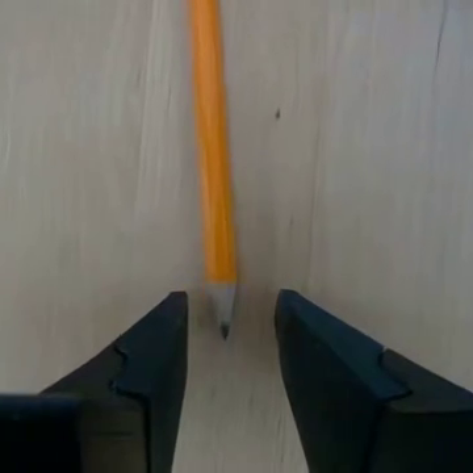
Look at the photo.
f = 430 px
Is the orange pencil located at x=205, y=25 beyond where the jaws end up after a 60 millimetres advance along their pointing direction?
no

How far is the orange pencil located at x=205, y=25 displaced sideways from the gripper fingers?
6 millimetres left

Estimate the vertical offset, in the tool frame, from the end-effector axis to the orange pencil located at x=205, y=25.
70 millimetres up

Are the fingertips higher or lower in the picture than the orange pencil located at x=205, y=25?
lower

